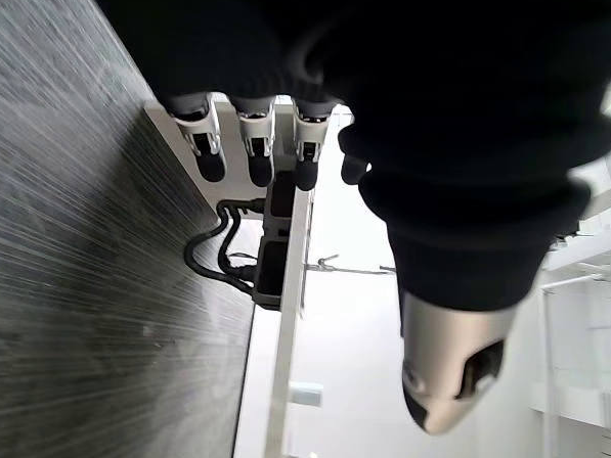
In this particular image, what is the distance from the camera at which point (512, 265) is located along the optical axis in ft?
0.177

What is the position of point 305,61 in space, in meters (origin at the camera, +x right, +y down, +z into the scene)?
(0.000, -0.034, 0.068)

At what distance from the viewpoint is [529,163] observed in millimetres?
46

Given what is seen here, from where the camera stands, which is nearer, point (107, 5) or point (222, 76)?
point (107, 5)

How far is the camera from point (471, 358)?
2.71 inches

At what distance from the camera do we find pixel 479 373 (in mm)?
71

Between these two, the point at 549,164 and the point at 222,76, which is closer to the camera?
the point at 549,164

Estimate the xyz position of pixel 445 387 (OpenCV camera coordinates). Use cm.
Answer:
(3.4, 3.9, 7.3)

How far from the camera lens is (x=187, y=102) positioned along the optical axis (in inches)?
3.96

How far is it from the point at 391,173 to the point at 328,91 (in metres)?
0.024

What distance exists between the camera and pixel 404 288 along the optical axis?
65 mm

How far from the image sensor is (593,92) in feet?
0.139

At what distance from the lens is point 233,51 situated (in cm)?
7.0

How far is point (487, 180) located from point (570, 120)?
12 millimetres

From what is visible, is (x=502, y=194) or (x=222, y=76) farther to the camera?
(x=222, y=76)

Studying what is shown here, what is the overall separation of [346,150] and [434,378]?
0.189ft

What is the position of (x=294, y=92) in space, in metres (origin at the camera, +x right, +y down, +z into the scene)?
(-0.003, -0.034, 0.083)

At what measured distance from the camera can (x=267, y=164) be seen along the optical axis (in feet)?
0.661

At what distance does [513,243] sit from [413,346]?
0.034 meters

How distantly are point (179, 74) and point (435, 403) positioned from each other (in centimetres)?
10.2

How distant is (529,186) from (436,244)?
1.6 cm
